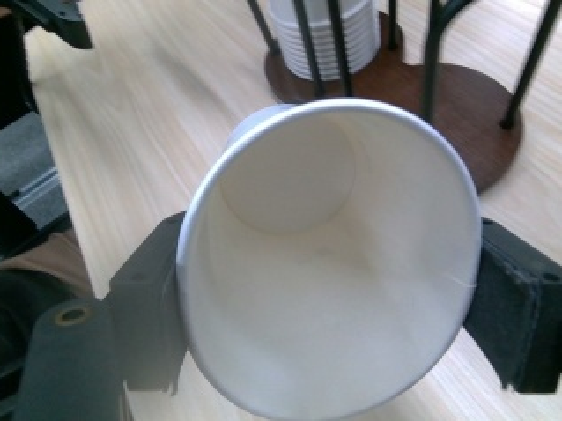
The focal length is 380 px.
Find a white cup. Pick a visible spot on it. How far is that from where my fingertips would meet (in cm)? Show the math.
Where the fingertips would meet: at (320, 233), depth ≈ 11.2 cm
White cup: at (328, 254), depth ≈ 13.8 cm
Forward = object depth - fingertip depth = 13.8 - 11.2 = 2.6 cm
Right of the fingertips ≈ 0.5 cm
Down from the fingertips ≈ 0.9 cm
Total distance = sqrt(forward^2 + right^2 + down^2) = sqrt(2.6^2 + 0.5^2 + 0.9^2) = 2.8 cm
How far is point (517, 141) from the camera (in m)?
0.21
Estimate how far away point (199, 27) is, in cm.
37.2
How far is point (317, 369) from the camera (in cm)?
9.0
